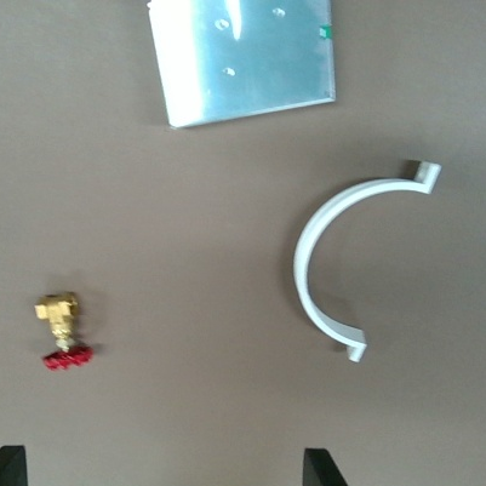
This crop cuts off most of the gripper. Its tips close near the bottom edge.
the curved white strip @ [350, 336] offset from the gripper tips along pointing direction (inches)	12.0
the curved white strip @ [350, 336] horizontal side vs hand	right
